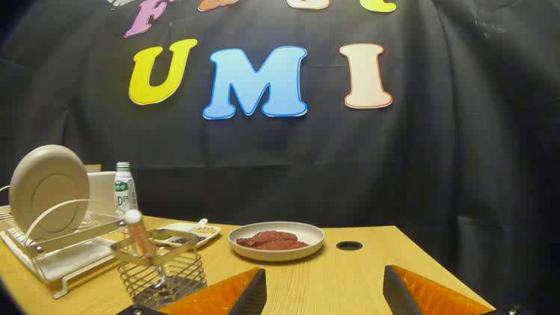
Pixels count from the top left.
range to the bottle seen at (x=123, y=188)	52.2 centimetres
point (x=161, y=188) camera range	80.2 centimetres
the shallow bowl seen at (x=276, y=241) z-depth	46.3 centimetres
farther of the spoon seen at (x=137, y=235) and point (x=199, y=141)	point (x=199, y=141)
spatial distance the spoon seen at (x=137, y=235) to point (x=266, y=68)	78.1 centimetres
